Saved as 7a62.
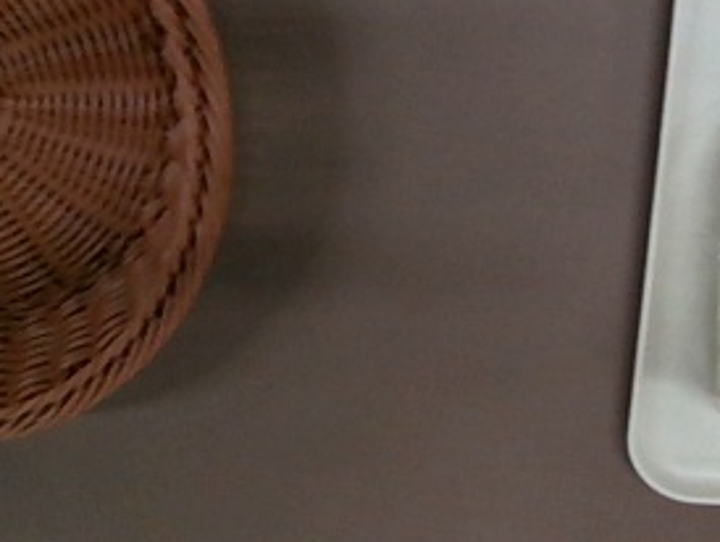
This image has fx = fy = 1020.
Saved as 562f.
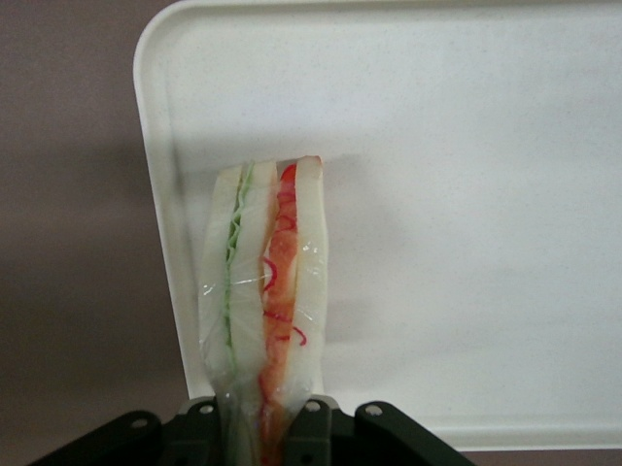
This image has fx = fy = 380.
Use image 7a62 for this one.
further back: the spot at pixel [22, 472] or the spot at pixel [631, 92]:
The spot at pixel [22, 472].
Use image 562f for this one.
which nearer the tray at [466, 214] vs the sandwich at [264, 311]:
The sandwich.
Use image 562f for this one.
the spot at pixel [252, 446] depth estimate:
109 mm.
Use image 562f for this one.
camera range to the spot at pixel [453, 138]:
196 mm.
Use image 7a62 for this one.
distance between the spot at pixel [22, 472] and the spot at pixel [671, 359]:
319 mm.
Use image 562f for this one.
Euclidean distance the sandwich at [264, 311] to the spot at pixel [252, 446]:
39 mm.
